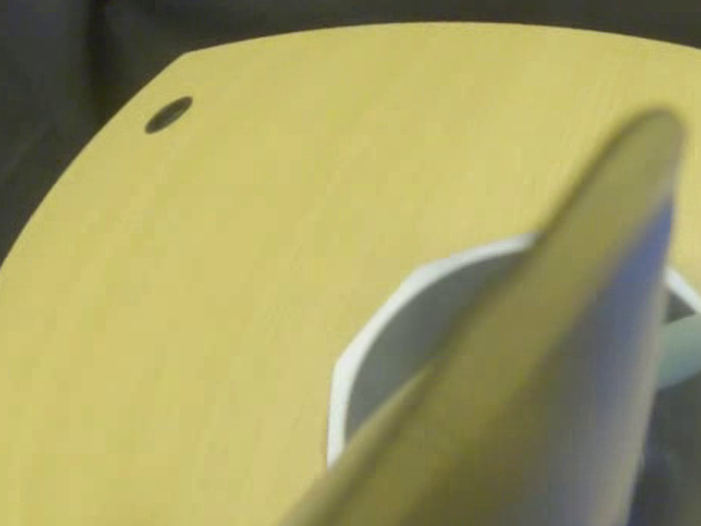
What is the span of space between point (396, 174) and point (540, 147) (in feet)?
0.255

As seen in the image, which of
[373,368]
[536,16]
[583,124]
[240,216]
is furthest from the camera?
[536,16]

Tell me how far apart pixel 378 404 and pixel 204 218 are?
0.251 meters

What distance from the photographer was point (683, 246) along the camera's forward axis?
0.597 feet

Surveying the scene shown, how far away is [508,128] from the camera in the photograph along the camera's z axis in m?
0.259

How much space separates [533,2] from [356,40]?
16.7 centimetres

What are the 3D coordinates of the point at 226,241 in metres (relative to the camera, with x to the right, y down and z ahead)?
(-0.074, -0.016, 0.284)

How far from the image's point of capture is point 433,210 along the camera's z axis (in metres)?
0.239

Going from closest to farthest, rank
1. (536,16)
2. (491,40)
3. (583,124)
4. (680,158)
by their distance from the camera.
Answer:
(680,158), (583,124), (491,40), (536,16)

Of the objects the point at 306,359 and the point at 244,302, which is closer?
the point at 306,359

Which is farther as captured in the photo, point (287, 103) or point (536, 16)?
point (536, 16)

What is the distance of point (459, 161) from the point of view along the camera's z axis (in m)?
0.254

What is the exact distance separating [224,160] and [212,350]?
160 millimetres

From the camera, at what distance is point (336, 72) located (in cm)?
35.9

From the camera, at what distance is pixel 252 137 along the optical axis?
1.118 feet

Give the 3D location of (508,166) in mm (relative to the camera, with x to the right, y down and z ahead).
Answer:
(77, -58, 241)

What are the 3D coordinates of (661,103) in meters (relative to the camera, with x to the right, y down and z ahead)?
(0.169, -0.119, 0.238)

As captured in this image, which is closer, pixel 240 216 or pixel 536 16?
pixel 240 216

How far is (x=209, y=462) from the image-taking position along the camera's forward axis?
0.210 metres

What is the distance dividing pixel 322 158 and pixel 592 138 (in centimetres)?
15.4

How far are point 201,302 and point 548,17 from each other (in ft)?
1.302

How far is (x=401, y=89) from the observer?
315 mm

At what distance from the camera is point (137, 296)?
0.961 feet
